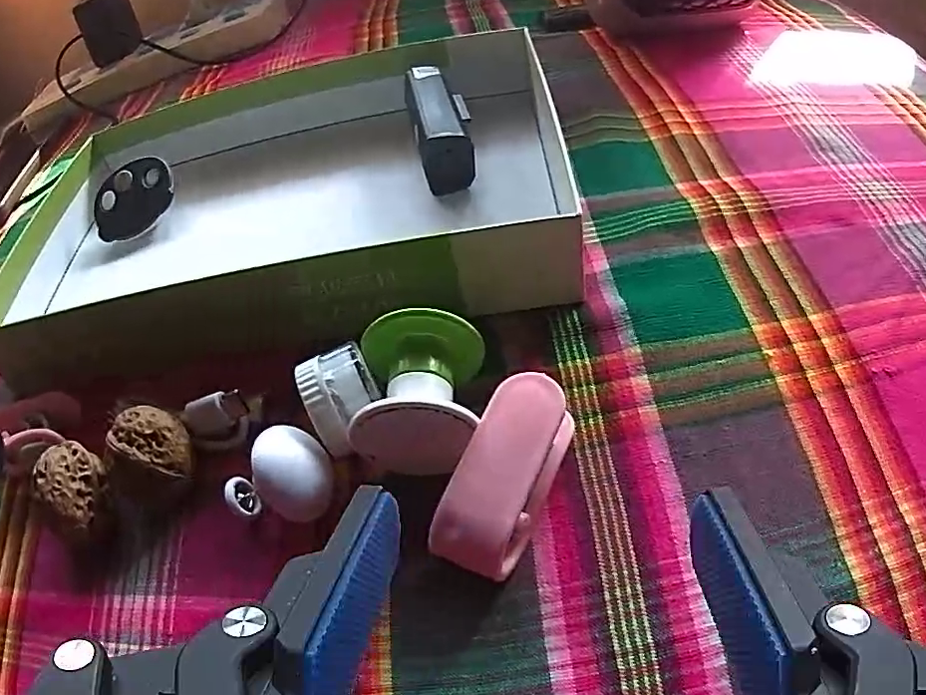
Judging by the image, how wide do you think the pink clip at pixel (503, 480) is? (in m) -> about 0.021 meters
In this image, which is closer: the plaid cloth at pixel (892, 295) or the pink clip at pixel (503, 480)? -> the pink clip
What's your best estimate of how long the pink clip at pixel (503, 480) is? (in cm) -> about 4.8 centimeters
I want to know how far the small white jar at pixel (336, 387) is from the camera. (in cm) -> about 14.8 centimeters
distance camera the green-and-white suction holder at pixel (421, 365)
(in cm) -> about 15.2 centimeters
